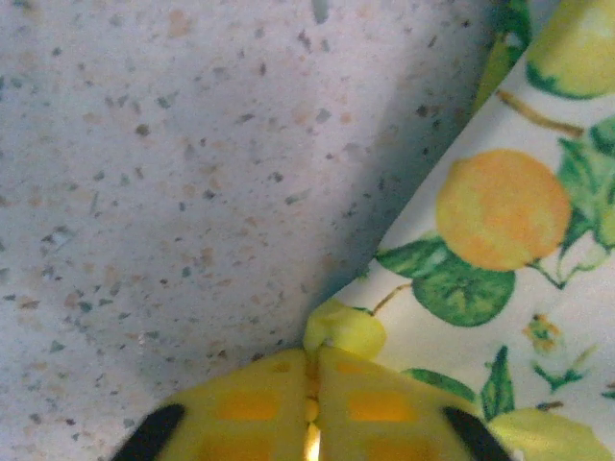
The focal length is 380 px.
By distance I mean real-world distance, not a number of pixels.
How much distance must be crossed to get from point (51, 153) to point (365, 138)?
61 millimetres

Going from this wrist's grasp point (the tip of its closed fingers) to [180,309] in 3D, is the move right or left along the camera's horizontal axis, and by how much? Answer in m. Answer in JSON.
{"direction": "left", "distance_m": 0.030}

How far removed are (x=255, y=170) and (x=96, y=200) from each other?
0.03 meters

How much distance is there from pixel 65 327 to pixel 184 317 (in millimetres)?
25

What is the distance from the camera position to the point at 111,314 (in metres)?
0.08

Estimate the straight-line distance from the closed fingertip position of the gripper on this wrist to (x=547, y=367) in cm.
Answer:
6.1

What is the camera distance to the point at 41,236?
0.07m

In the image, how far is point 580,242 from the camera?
8.2 cm

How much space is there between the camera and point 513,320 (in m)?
0.09

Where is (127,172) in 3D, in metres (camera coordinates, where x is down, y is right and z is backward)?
(-0.011, -0.035, -0.073)

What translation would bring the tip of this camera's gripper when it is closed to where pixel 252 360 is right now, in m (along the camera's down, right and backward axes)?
(-0.003, -0.015, 0.003)

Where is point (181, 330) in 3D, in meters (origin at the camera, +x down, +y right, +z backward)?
(0.023, -0.029, -0.085)

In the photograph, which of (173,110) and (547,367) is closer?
(173,110)

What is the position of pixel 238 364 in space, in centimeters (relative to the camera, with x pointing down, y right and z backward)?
(3.2, -1.7, -9.0)

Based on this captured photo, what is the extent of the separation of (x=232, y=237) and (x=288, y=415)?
0.122 ft

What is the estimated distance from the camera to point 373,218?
3.33 inches

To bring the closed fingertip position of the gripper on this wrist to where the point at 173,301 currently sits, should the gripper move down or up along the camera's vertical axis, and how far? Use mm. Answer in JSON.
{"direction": "up", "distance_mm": 19}

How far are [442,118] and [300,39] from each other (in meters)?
0.03

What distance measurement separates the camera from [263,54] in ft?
0.23

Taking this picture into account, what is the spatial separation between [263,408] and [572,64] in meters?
0.09

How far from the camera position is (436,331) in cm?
8.8

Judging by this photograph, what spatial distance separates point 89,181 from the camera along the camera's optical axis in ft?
0.24

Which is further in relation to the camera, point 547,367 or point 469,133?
point 547,367

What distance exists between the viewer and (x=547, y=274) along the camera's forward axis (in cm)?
8.5
